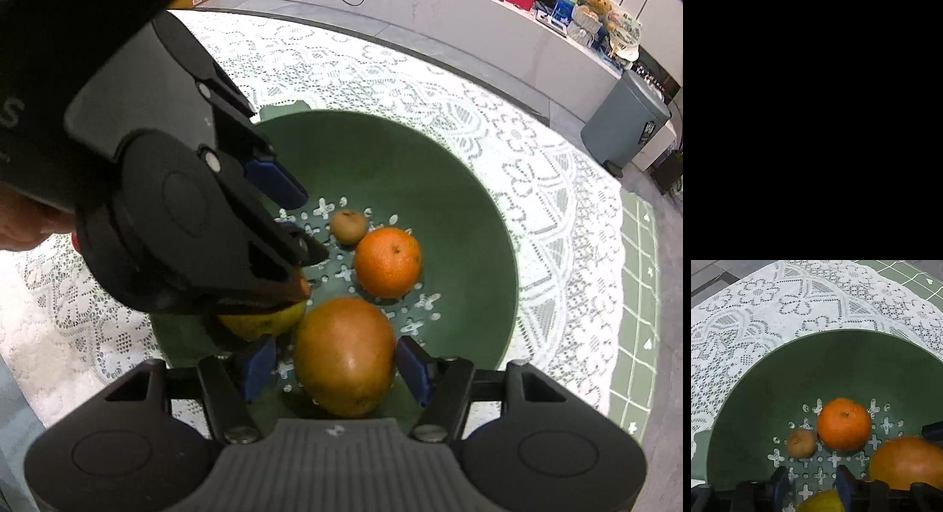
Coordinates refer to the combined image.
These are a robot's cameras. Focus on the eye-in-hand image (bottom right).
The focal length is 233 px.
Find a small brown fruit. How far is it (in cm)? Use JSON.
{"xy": [800, 442], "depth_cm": 19.9}
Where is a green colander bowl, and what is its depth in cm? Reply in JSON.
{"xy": [841, 363], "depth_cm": 19.4}
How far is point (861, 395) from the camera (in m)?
0.223
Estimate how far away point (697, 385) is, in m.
0.254
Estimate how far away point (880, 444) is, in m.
0.219
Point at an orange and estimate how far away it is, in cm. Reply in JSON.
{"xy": [844, 424], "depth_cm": 18.8}
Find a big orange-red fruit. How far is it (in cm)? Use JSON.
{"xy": [909, 462], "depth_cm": 14.9}
